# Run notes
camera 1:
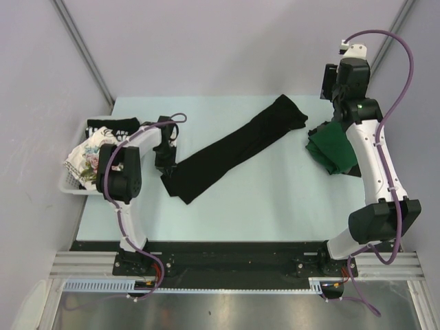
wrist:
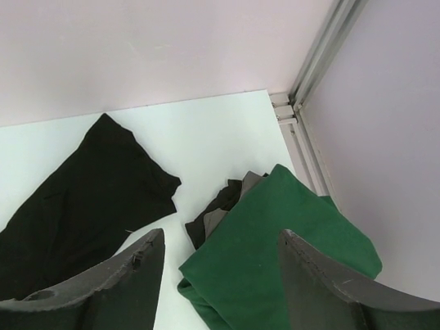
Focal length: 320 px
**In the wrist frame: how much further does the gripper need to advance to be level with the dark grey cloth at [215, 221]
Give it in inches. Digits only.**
6.9

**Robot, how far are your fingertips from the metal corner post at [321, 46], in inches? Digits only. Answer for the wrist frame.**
17.4

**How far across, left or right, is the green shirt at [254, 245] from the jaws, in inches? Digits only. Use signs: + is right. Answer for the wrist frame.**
1.6

